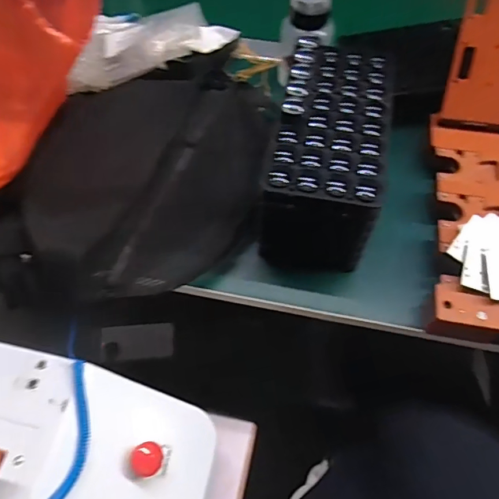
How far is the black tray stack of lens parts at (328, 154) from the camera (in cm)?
44.2
